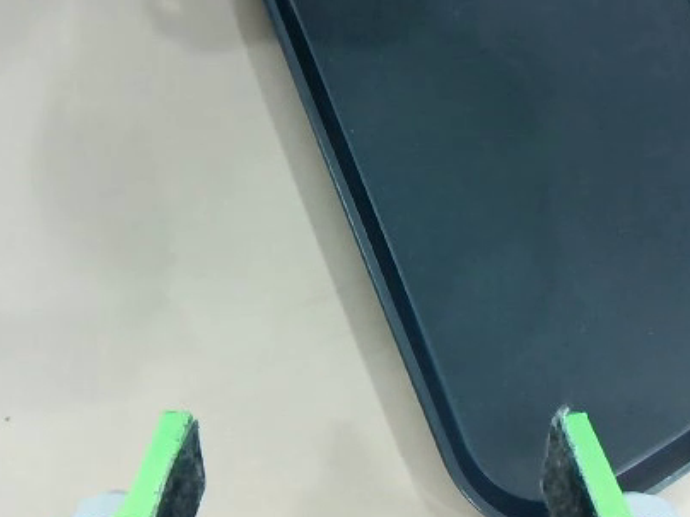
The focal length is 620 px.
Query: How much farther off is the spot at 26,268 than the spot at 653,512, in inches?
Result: 5.7 inches
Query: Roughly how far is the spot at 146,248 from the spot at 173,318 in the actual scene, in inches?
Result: 1.2 inches
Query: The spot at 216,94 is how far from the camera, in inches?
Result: 10.4 inches
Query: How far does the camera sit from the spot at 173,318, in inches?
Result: 9.6 inches
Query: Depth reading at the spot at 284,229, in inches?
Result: 10.1 inches
